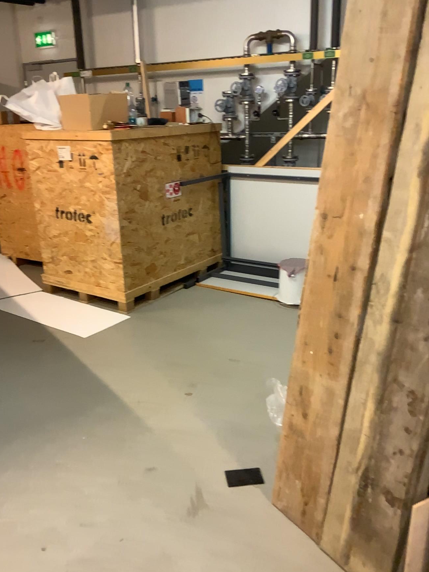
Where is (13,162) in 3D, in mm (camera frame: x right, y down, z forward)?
(-1722, -1061, 4446)

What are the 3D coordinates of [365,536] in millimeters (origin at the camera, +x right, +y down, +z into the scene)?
(495, 820, 1726)

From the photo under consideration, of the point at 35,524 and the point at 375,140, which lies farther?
the point at 35,524

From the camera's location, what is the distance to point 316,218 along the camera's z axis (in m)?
1.85

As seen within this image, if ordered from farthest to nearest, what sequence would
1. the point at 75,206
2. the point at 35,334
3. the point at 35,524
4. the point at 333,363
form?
the point at 75,206, the point at 35,334, the point at 35,524, the point at 333,363

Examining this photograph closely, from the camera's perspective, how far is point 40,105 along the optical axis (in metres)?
4.03

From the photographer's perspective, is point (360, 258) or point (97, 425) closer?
point (360, 258)

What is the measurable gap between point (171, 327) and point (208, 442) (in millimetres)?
1424

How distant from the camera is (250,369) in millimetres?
3204

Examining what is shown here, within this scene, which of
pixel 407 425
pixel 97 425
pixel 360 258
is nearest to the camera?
pixel 407 425

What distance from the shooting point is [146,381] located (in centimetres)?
308

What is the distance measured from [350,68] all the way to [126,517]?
71.8 inches

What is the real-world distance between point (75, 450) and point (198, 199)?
9.16 ft

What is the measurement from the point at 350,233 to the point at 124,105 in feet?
9.32

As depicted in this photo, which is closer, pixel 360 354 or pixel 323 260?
pixel 360 354

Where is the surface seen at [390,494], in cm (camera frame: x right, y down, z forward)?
(55, 65, 164)

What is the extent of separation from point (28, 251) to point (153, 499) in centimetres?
329

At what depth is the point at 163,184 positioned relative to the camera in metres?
4.31

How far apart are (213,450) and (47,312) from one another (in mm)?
2175

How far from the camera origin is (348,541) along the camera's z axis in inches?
70.2

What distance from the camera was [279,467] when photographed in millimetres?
2064

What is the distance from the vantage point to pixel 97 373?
3166mm

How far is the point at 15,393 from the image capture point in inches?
117
